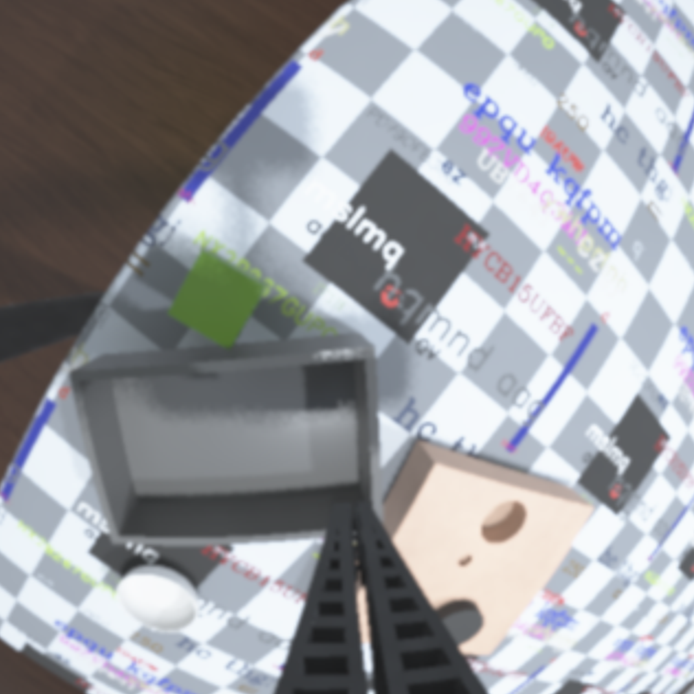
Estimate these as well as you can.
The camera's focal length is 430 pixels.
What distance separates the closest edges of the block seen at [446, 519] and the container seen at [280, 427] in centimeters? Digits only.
1.2
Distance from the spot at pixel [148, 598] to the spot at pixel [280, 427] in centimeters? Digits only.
15.3
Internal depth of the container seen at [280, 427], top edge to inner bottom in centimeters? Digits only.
3.4
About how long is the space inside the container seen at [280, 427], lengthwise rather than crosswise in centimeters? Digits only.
12.3
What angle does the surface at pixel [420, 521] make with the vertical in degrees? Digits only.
89
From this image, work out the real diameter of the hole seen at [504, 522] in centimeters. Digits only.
2.8
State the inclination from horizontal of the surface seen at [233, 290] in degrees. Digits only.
0
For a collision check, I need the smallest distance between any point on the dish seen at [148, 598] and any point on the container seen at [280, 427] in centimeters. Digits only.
3.8
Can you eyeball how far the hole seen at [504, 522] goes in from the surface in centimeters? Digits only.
1.6
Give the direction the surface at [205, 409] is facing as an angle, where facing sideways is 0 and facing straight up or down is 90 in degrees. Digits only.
90
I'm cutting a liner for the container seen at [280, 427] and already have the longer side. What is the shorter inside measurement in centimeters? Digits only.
8.0
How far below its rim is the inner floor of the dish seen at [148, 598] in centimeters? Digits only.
1.5
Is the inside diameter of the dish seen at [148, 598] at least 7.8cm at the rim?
No.
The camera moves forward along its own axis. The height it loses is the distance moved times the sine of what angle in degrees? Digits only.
77
